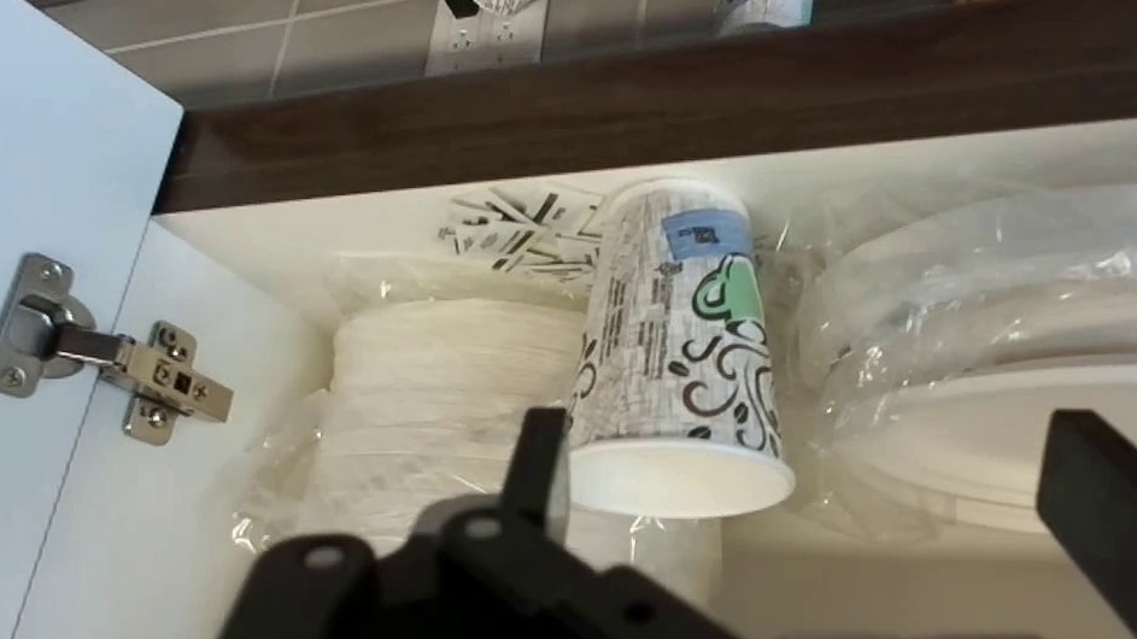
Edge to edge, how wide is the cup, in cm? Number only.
6.7

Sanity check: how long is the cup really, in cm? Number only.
12.8

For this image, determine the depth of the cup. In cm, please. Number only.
30.3

